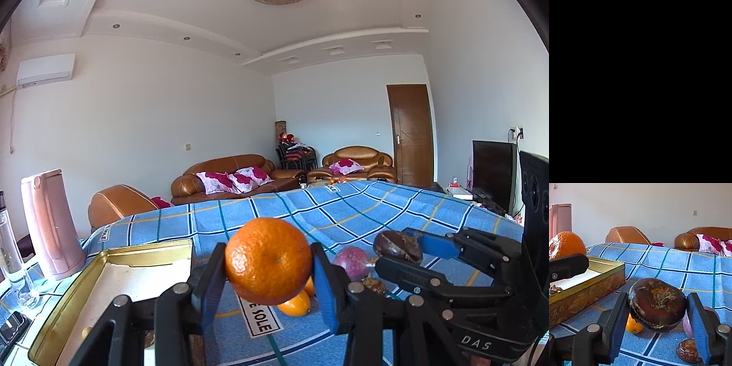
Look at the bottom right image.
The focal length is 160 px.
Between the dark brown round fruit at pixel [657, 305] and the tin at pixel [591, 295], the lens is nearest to the dark brown round fruit.
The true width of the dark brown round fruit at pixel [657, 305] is four centimetres.
